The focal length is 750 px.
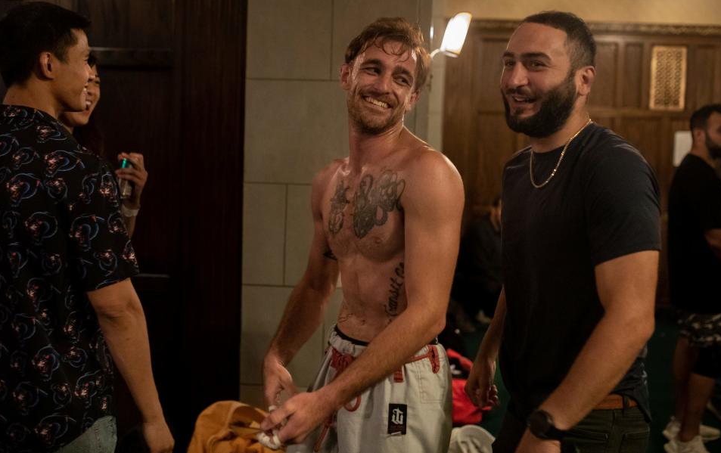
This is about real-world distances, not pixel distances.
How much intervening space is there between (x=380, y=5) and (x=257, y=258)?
116cm

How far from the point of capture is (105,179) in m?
1.61

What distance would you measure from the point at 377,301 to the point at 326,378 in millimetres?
251

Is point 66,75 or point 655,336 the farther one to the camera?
point 655,336

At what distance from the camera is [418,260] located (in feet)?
5.58

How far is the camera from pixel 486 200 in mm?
8124

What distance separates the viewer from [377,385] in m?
1.79

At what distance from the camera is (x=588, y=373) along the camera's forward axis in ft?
4.51

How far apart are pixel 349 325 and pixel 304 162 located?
1.34 m

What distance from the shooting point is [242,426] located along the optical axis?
2.91m

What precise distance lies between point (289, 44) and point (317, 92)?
23 cm

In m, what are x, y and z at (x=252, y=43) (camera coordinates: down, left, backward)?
(-0.76, 0.45, -3.11)

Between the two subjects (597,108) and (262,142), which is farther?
(597,108)

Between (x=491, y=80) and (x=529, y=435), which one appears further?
(x=491, y=80)

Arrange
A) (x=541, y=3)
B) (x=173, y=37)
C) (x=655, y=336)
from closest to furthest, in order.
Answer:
(x=173, y=37) < (x=655, y=336) < (x=541, y=3)

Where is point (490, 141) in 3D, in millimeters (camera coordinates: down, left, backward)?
(-917, -1409, -8132)

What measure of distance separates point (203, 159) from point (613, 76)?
6.03m

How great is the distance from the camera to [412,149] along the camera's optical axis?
6.14 ft

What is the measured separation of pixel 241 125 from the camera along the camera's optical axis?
3.15m

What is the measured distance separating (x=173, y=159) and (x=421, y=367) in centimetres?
178

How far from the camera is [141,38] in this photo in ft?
10.3

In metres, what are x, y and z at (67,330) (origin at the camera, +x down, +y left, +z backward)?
(0.22, 0.63, -1.61)

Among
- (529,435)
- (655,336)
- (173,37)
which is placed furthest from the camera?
(655,336)
